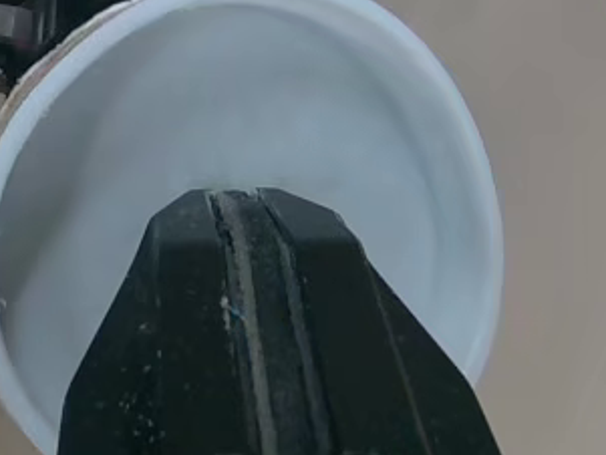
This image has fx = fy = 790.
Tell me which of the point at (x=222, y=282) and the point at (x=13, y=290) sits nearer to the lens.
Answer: point at (x=222, y=282)
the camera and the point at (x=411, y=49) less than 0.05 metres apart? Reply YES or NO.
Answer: NO
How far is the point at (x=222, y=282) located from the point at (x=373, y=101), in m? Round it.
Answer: 0.05
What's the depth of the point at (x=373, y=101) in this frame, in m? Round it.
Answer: 0.11
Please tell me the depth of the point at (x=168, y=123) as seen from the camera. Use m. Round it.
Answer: 0.10
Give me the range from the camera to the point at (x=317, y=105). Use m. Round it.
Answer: 0.11
